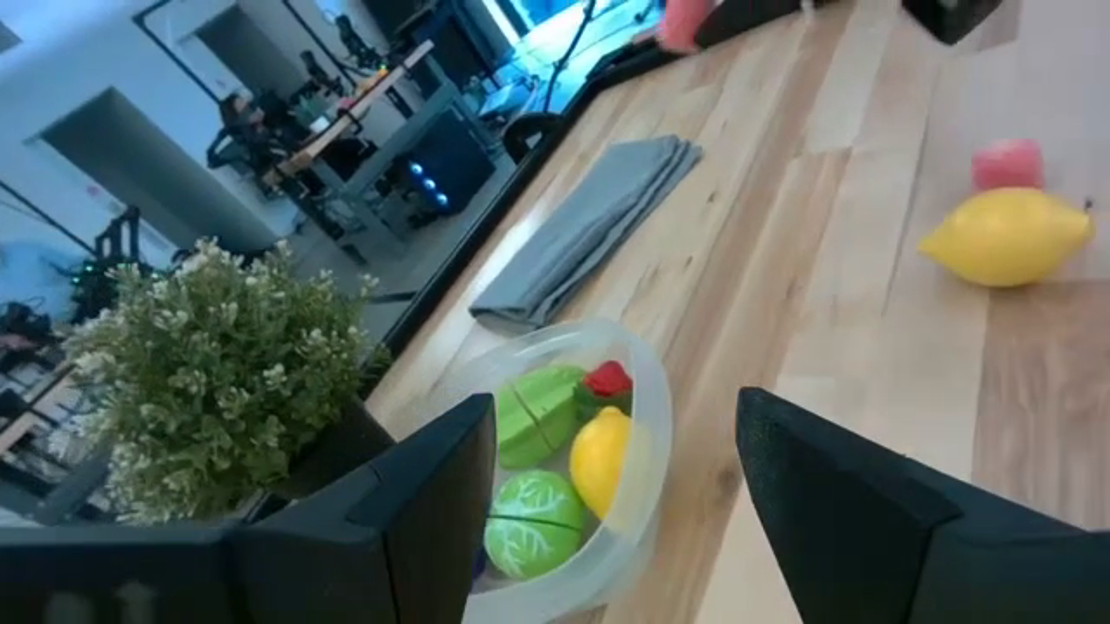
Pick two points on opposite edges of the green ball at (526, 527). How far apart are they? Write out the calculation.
True size ~ 5.2 cm
Edge pixels: (488, 553), (576, 494)
Size in pixels = sqrt((576 - 488)**2 + (553 - 494)**2) = 106 px
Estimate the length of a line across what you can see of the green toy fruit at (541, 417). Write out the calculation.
True size ~ 5.4 cm
Edge pixels: (541, 368), (541, 460)
Size in pixels = 460 - 368 = 92 px
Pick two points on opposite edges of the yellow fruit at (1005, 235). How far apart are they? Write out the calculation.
True size ~ 4.4 cm
Edge pixels: (973, 198), (1042, 276)
Size in pixels = sqrt((1042 - 973)**2 + (276 - 198)**2) = 104 px
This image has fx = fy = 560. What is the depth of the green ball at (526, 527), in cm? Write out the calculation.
Distance = focal length * true size / size in pixels = 560 * 5.2 / 106 = 27.5 cm
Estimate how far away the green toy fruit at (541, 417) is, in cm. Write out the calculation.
Distance = focal length * true size / size in pixels = 560 * 5.4 / 92 = 32.9 cm
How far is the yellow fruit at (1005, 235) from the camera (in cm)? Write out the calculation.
Distance = focal length * true size / size in pixels = 560 * 4.4 / 104 = 23.7 cm
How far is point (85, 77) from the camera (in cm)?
321.4
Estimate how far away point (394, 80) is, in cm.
365.2
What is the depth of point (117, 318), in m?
0.31
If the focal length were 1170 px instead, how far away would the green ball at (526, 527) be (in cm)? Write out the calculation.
Distance = focal length * true size / size in pixels = 1170 * 5.2 / 106 = 57.4 cm
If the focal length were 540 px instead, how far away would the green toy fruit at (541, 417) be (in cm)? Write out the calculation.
Distance = focal length * true size / size in pixels = 540 * 5.4 / 92 = 31.7 cm
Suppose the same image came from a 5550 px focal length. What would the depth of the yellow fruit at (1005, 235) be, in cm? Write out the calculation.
Distance = focal length * true size / size in pixels = 5550 * 4.4 / 104 = 234.8 cm
